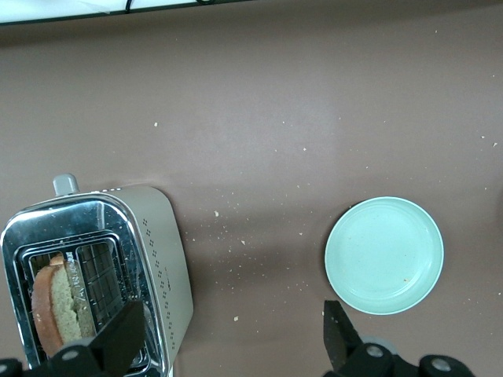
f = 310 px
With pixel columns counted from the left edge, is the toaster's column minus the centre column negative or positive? negative
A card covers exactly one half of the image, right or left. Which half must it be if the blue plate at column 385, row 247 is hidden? right
